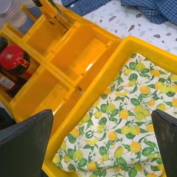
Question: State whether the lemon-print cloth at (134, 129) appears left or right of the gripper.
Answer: Easy: right.

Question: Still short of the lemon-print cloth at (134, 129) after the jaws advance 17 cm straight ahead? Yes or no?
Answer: no

